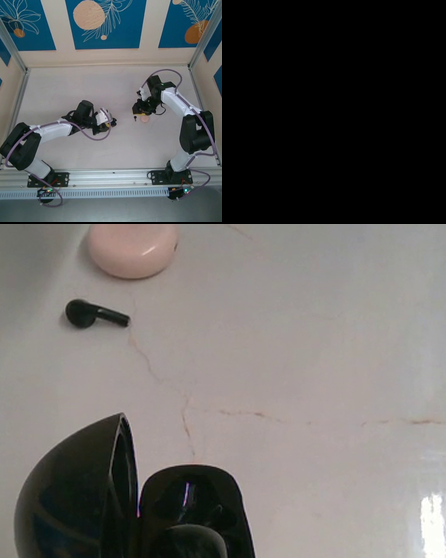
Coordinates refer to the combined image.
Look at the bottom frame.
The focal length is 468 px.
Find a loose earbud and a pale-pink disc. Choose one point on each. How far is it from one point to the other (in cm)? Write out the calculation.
Loose earbud: at (97, 314), depth ≈ 23.7 cm
Pale-pink disc: at (133, 239), depth ≈ 24.8 cm
Difference across the image ≈ 4.6 cm
Depth difference = 24.8 − 23.7 = 1.1 cm
Straight-line distance = √(difference across the image² + depth difference²) = √(4.6² + 1.1²) = 4.7 cm
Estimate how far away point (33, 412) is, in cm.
21.9
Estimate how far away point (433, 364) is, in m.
0.231
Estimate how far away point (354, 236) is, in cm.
27.6
